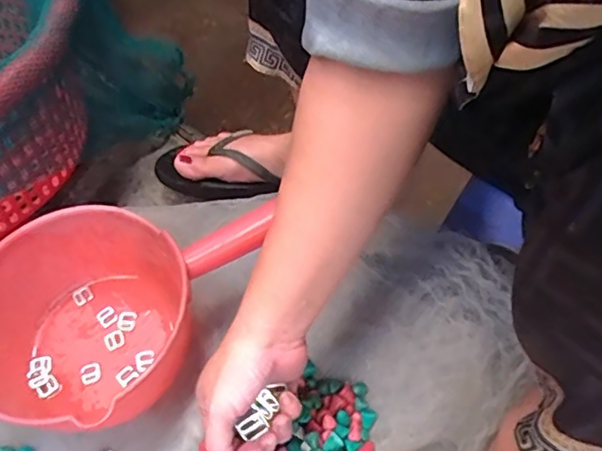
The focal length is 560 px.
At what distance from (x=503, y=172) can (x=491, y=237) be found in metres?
0.133

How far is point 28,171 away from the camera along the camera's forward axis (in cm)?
55.8

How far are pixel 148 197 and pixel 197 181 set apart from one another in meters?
0.074

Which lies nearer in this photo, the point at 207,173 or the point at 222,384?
the point at 222,384

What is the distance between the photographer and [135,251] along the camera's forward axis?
0.517 metres

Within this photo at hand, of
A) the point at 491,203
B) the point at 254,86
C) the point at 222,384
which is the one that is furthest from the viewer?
the point at 254,86

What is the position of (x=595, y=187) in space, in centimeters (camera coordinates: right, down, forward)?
(9.7, -1.3, 19.0)

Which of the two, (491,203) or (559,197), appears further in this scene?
(491,203)

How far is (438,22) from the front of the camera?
29.2 cm

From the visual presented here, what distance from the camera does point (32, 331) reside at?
51.9 centimetres

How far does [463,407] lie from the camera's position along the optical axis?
0.458 metres

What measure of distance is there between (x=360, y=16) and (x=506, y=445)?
1.051 ft

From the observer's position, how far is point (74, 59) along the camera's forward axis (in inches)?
21.72

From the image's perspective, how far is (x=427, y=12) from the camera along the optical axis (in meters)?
0.286

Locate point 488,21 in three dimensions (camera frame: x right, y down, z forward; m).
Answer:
(0.073, -0.080, 0.224)

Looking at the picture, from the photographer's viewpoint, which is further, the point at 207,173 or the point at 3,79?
the point at 207,173

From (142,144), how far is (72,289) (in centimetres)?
20.9

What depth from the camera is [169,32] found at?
3.433ft

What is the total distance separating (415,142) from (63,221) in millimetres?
317

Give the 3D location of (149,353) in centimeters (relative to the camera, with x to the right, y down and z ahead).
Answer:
(-14.0, 11.9, 51.3)

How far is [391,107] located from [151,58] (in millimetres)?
444

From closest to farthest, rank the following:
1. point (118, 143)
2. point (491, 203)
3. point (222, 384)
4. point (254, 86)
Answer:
point (222, 384) < point (491, 203) < point (118, 143) < point (254, 86)

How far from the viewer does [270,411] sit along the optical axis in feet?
1.385
